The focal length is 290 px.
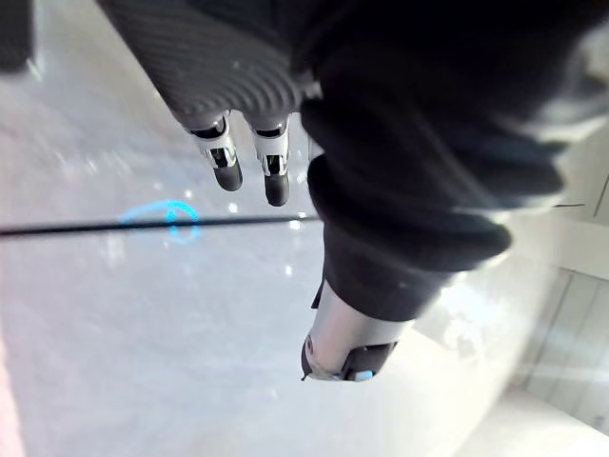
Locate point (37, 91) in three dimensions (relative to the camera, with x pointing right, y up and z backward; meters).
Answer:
(-0.120, 0.065, -0.123)

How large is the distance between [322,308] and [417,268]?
0.045 metres

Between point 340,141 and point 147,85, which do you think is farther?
point 147,85

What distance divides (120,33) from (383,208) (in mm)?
70

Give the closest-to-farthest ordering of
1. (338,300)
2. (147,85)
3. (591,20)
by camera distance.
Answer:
(591,20) < (338,300) < (147,85)

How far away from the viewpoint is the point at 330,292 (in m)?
0.092

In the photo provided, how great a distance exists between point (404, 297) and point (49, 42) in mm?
175

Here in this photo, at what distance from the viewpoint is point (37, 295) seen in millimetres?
145

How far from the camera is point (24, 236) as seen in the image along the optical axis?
13.4 centimetres

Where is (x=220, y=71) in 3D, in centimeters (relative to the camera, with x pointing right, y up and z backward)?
(-2.2, 4.0, -6.9)

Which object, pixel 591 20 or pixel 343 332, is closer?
pixel 591 20

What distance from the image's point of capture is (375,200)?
0.200 ft

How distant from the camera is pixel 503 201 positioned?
0.175ft

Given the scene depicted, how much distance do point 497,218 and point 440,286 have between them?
22 mm

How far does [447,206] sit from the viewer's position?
0.056 m

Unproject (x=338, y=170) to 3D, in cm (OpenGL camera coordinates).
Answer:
(0.5, 1.5, -6.3)

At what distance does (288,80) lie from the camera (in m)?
0.069

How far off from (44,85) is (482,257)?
180 mm

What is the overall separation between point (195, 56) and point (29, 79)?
11.2 centimetres

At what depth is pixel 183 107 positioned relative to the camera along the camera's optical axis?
0.085 meters

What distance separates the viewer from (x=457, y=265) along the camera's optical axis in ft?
0.211

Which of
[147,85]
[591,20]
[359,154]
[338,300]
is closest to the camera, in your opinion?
[591,20]
